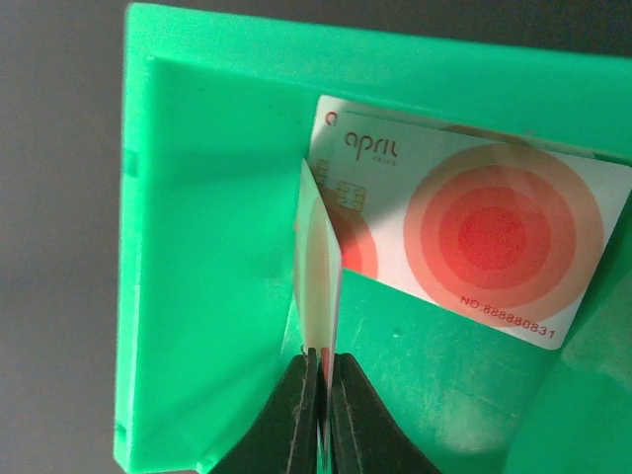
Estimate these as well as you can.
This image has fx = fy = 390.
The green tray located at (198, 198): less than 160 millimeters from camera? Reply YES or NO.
YES
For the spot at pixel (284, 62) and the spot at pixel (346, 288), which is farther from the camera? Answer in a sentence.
That's the spot at pixel (346, 288).
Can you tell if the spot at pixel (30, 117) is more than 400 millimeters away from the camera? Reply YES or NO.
NO
